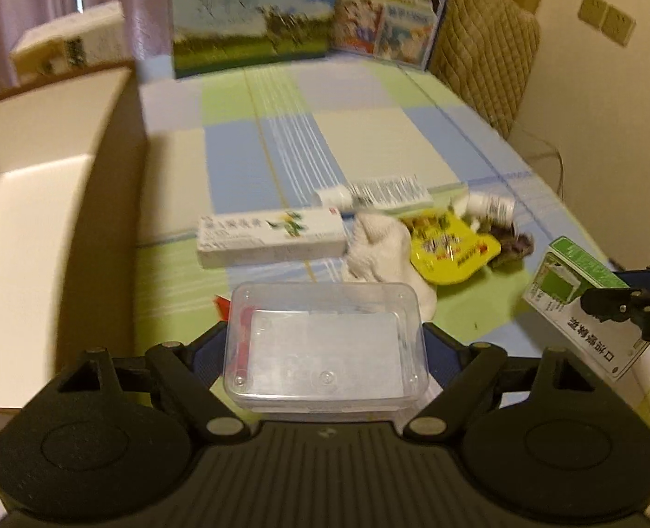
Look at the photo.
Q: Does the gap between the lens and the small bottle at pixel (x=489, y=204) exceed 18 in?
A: No.
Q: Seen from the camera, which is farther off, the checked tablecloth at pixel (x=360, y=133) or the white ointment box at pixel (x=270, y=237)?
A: The checked tablecloth.
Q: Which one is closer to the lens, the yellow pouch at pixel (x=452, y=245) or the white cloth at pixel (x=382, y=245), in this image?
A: The white cloth.
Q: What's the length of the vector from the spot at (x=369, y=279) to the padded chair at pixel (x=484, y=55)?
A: 30.0 in.
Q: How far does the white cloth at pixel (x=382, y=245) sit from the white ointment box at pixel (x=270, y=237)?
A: 3.5 in.
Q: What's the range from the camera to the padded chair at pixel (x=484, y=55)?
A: 26.6 in.
